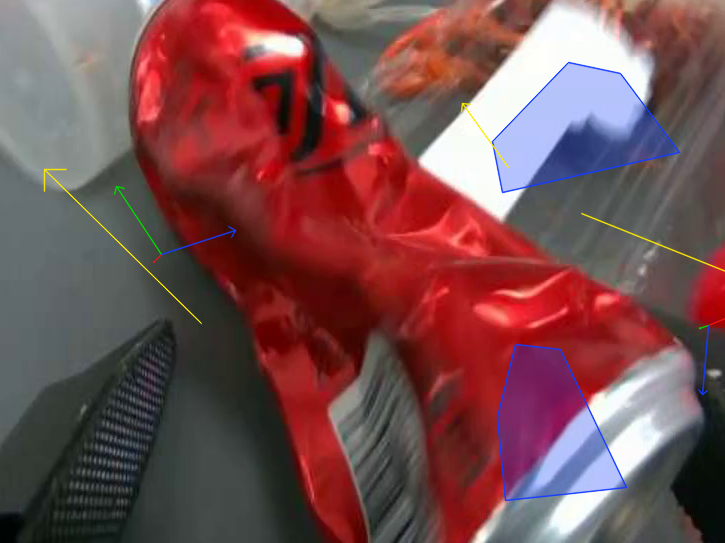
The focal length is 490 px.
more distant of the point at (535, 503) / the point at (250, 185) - The point at (250, 185).
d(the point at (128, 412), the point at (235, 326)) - 1.5 inches.
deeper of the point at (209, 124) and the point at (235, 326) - The point at (235, 326).
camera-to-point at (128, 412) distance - 3.5 inches.
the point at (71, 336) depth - 4.5 inches.
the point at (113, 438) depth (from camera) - 3.3 inches.
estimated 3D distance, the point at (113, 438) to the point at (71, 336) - 1.6 inches.
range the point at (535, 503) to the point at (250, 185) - 2.6 inches.
